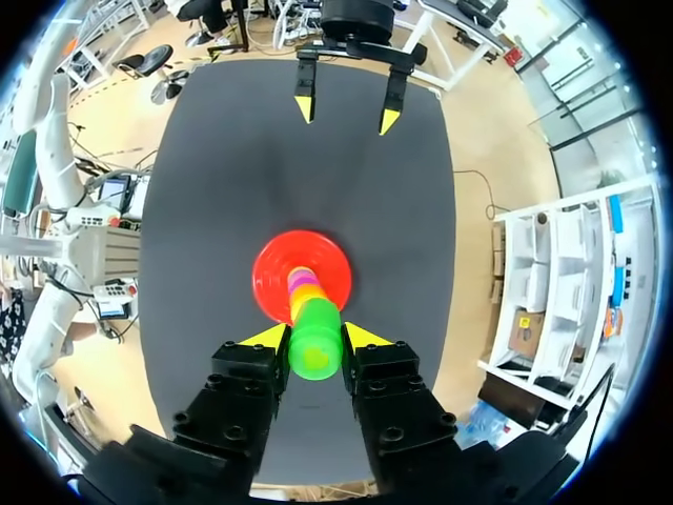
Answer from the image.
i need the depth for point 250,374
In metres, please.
0.073
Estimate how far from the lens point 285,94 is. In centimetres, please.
40.2
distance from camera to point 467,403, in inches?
45.9
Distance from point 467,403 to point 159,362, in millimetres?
2004
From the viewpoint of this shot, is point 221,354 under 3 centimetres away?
No
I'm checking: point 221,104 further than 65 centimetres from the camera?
No
